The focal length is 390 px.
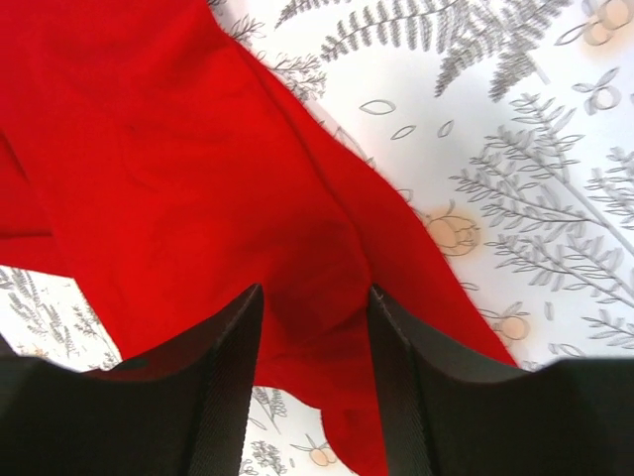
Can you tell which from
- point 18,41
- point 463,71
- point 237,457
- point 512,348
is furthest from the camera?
point 18,41

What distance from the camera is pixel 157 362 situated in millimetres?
75

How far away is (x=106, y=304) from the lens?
0.674 ft

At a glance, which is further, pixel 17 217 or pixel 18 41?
pixel 17 217

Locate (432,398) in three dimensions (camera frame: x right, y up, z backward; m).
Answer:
(0.019, -0.026, -0.064)

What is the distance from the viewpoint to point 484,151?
0.14 m

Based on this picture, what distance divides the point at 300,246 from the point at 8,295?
216mm

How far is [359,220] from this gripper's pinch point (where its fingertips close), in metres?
0.03

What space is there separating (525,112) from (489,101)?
0.01m

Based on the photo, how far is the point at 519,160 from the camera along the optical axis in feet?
0.44

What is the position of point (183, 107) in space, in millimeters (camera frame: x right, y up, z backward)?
(-55, 56, -160)

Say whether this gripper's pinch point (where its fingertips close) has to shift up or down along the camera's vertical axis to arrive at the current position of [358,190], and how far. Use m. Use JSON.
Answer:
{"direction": "up", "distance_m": 0.039}

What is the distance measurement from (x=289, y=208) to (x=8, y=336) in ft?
0.79

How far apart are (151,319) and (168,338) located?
1.3cm

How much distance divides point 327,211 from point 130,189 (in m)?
0.10

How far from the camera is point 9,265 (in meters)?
0.22

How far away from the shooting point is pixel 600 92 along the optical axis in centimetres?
12.2

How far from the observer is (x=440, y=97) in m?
0.14

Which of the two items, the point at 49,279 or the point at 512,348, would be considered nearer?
the point at 512,348

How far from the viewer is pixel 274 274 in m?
0.17

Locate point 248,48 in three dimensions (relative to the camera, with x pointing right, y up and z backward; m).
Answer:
(-0.028, 0.078, -0.155)

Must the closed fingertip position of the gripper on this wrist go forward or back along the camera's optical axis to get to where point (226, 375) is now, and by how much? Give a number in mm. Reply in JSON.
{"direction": "back", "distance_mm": 58}

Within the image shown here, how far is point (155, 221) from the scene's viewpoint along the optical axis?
18.4cm

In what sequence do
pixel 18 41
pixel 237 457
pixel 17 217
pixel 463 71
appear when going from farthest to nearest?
pixel 17 217 → pixel 18 41 → pixel 463 71 → pixel 237 457

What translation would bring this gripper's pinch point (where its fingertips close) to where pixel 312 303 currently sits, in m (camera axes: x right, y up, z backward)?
(-0.001, -0.007, -0.018)

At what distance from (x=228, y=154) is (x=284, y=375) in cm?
10.3

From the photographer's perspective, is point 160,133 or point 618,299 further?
point 160,133
